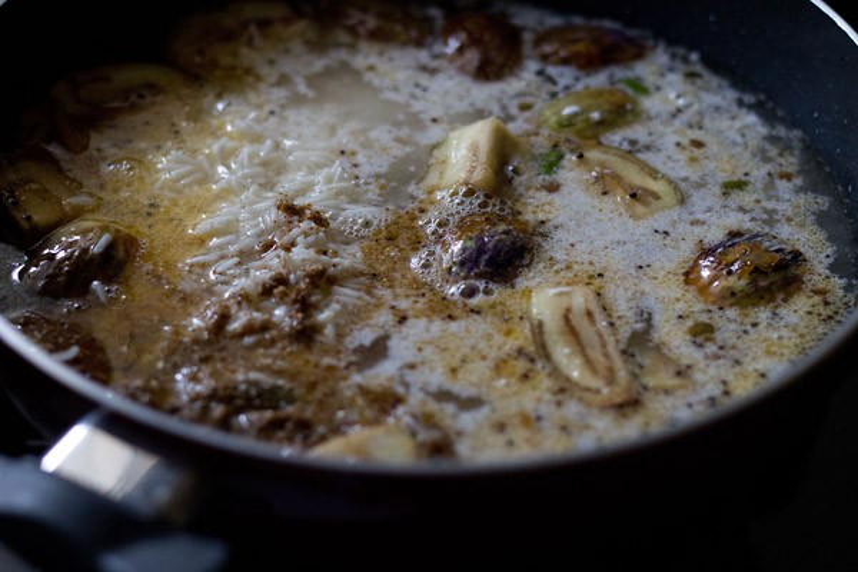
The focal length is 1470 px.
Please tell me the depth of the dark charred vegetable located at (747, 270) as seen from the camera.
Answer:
About 38.6 cm
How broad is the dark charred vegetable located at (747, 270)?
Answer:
About 1.9 cm
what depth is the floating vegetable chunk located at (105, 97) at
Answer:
About 45.5 cm
